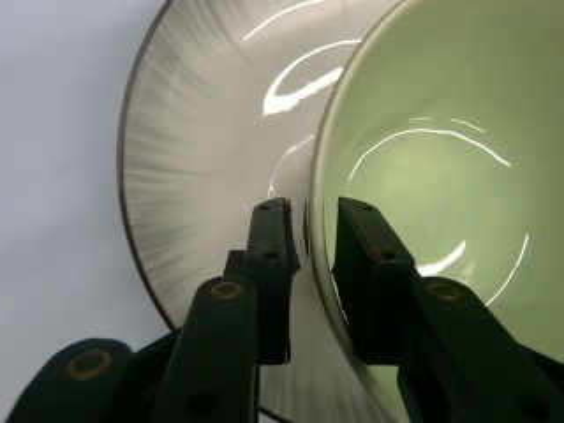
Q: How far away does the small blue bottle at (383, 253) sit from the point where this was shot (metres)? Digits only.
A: no small blue bottle in view
Q: Give a pixel on the grey saucer, and its distance along the optical axis in metres.
A: (192, 185), 0.134 m
Q: Looking at this photo, what's the depth of the surface at (561, 147) (metres)? Digits only.
A: 0.138
Q: Is distance camera to the glossy pale-green ceramic bowl at (499, 177) smaller than 0.1 m?
A: no
